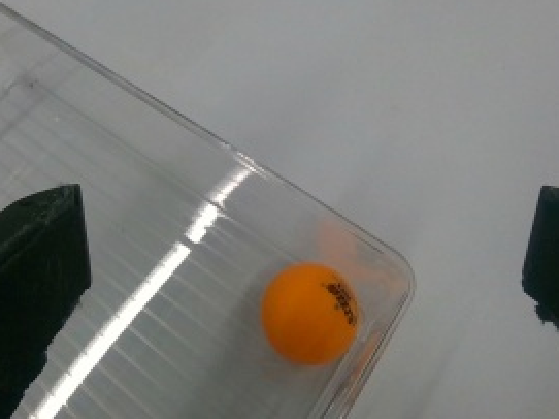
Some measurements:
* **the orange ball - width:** 40 mm
